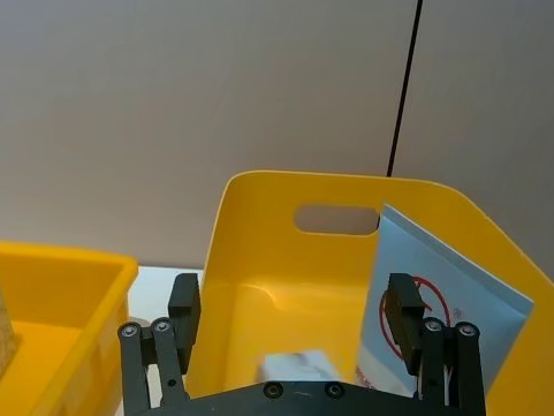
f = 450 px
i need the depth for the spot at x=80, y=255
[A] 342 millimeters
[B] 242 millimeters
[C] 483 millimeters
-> A
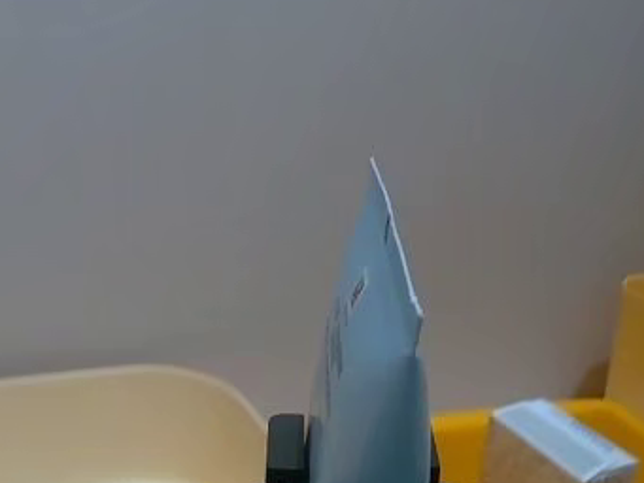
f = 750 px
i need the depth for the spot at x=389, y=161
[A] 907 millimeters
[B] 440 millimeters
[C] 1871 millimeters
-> B
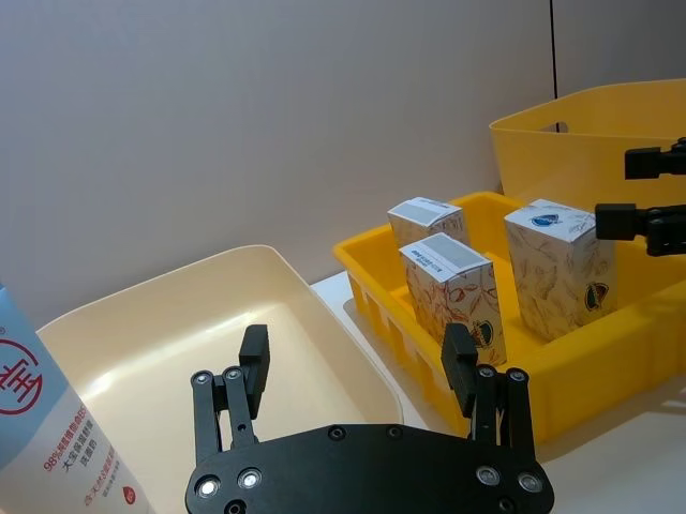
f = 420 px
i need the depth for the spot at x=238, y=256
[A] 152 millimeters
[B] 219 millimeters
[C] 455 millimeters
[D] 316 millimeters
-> C
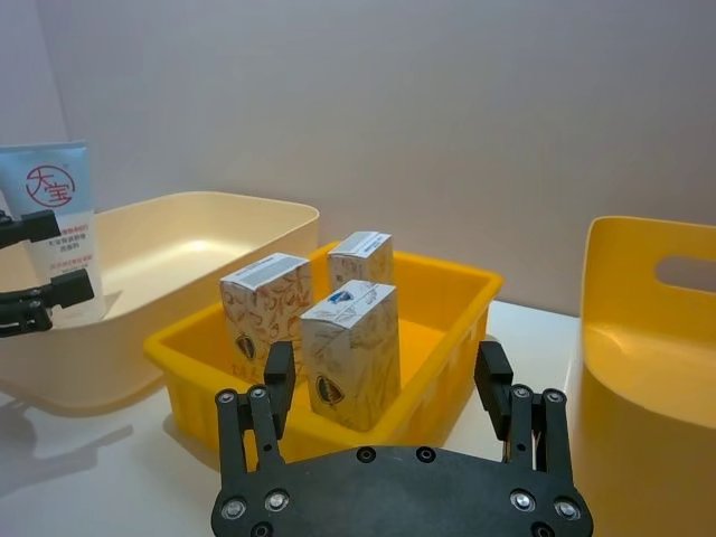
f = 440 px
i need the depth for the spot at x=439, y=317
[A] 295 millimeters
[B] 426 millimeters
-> B
